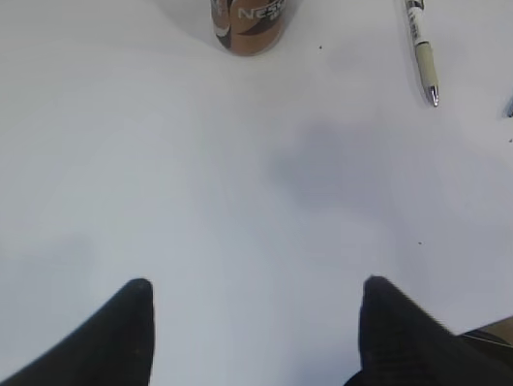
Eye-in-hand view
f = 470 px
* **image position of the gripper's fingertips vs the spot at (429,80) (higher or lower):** lower
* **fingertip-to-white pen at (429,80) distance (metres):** 0.33
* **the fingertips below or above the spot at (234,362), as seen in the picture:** above
